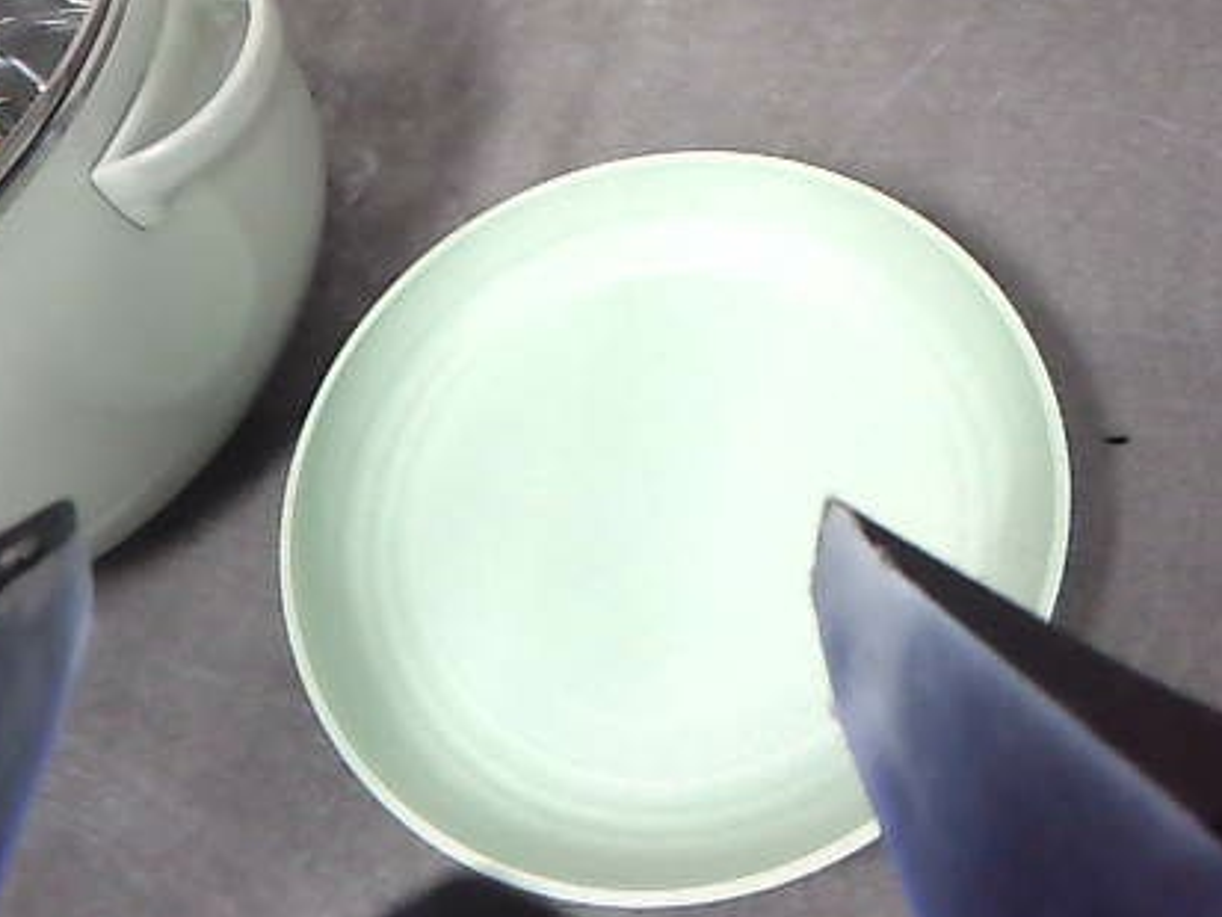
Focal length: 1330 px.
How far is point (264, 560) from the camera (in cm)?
39.6
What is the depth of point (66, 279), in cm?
32.7
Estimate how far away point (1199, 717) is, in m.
0.090
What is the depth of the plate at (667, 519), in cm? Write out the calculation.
Actual span ~ 19.9 cm
Opposite edges: (420, 839), (904, 207)
Span in pixels = sqrt((904 - 420)**2 + (839 - 207)**2) = 796 px
Depth = focal length * actual span / span in pixels = 1330 * 19.9 / 796 = 33.2 cm
